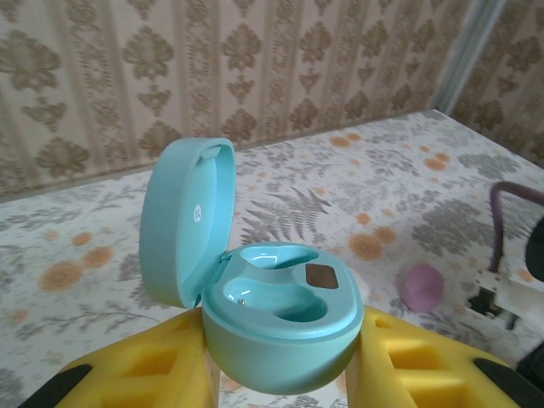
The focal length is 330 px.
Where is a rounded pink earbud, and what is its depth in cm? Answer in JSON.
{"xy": [422, 288], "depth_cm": 37.4}
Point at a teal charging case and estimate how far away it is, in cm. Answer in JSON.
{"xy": [272, 336], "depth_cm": 6.5}
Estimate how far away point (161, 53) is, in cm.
46.2
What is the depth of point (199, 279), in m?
0.09
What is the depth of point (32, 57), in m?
0.39
